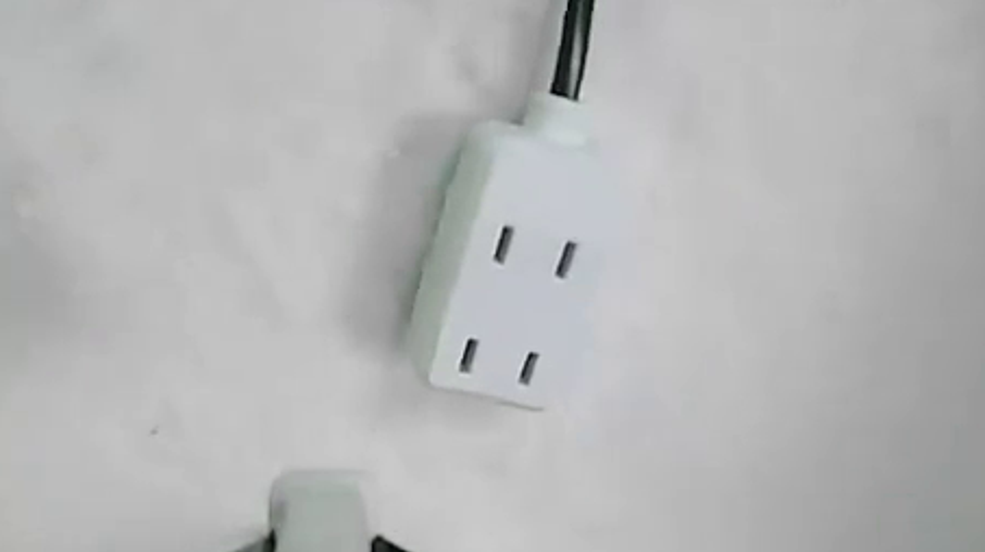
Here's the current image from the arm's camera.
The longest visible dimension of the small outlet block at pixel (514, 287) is 6 cm.
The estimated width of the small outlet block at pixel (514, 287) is 3 cm.
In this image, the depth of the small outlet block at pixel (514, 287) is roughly 18 cm.
